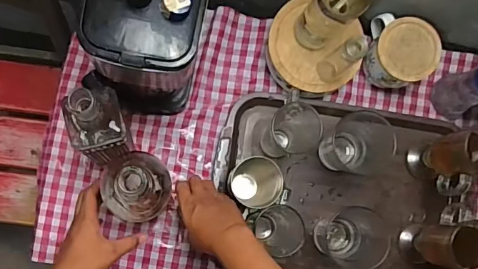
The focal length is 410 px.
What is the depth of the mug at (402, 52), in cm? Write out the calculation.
Opposite edges: (367, 52), (442, 52)
Actual size ≈ 12.2 cm
Size in the image = 442 − 367 = 75 px
Depth = focal length × actual size ÷ size in the image = 410 × 12.2 ÷ 75 = 66.7 cm
